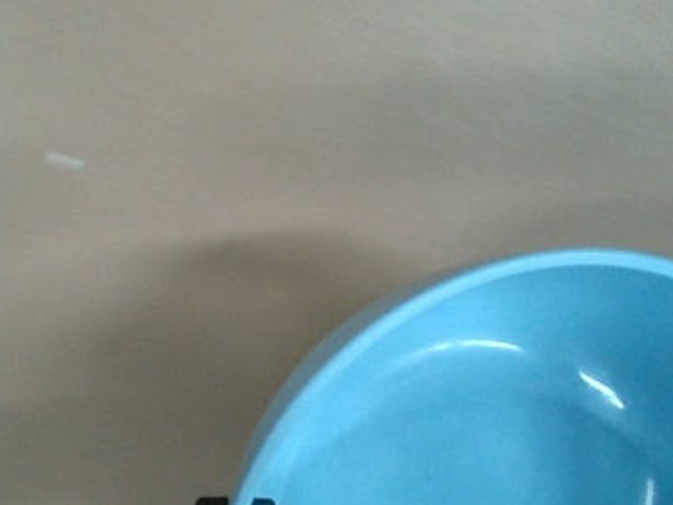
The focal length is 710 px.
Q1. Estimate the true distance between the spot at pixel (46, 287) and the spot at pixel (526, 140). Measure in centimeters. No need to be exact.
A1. 16 cm

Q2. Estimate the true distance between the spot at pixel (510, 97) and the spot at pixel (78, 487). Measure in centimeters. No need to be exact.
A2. 19 cm

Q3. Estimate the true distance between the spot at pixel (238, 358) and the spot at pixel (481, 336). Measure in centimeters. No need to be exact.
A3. 8 cm

